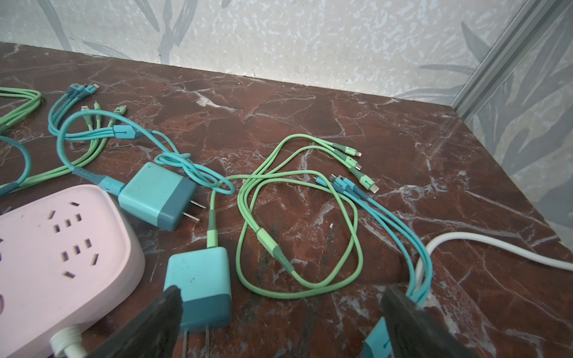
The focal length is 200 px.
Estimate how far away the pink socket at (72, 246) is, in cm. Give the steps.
Physical size ≈ 9.8 cm
Opposite edges: (72, 186), (72, 325)
Apparent size = 325 − 186 = 139 px
Distance = focal length × physical size ÷ apparent size = 200 × 9.8 ÷ 139 = 14.1 cm
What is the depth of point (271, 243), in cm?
16.4
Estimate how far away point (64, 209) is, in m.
0.151
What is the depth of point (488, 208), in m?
0.233
